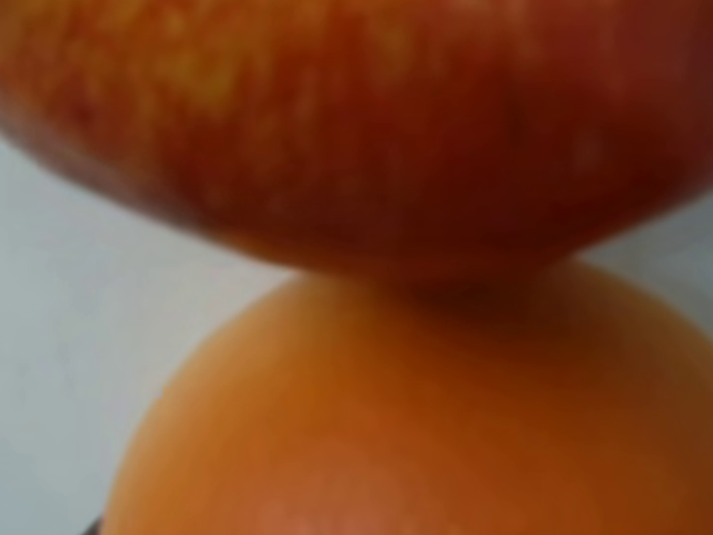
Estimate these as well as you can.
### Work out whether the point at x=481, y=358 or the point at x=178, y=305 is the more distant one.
the point at x=178, y=305

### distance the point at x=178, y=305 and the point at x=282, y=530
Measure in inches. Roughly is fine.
approx. 2 inches

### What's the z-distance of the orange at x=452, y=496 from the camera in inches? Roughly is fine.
approx. 3 inches

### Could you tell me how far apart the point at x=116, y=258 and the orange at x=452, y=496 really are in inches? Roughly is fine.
approx. 2 inches

